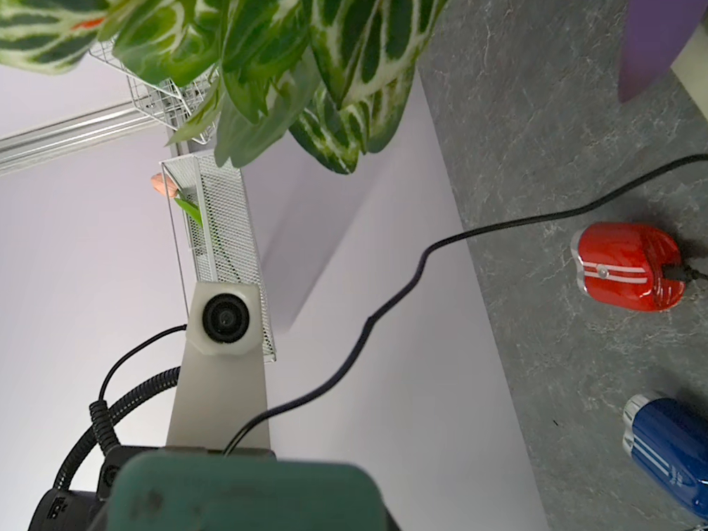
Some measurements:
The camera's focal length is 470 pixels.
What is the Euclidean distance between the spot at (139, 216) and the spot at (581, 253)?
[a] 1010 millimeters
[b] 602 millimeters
[b]
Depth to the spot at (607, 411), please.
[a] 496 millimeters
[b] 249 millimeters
[a]
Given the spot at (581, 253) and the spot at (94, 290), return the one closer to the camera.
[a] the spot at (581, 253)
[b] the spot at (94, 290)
[a]
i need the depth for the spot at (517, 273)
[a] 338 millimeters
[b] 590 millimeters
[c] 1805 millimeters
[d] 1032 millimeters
[b]
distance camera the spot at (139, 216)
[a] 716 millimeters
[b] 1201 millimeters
[a]
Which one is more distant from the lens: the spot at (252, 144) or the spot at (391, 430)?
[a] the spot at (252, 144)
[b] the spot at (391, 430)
[b]
